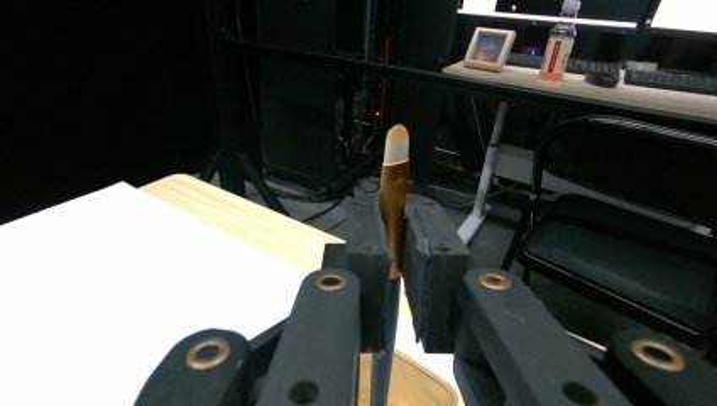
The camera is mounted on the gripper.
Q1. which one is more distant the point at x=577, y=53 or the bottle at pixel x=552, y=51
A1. The point at x=577, y=53.

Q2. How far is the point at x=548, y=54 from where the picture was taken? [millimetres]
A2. Somewhere near 1002 millimetres.

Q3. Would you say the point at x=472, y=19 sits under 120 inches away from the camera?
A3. Yes

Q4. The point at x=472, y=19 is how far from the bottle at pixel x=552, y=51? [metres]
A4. approx 0.475 metres

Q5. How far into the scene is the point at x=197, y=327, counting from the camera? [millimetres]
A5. Roughly 366 millimetres from the viewpoint.

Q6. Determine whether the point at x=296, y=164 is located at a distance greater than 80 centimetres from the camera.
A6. Yes

